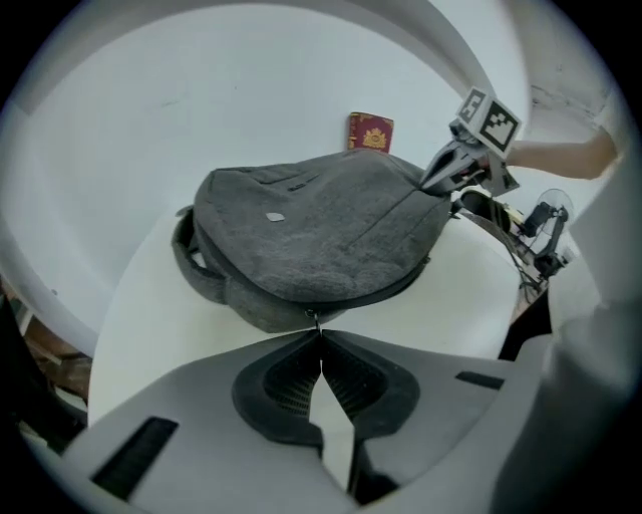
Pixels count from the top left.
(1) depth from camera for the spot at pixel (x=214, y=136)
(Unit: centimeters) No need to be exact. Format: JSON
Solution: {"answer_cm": 29}
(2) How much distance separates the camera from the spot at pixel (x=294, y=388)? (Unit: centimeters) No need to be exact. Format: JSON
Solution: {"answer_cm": 7}
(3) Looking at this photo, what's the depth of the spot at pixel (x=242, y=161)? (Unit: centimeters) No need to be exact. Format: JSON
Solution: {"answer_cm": 37}
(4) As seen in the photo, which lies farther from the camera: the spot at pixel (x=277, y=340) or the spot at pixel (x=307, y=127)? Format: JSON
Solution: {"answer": "spot at pixel (x=307, y=127)"}
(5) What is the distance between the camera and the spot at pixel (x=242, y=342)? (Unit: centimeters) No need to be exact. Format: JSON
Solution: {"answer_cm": 12}
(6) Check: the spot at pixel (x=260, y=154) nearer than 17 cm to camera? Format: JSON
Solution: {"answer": false}
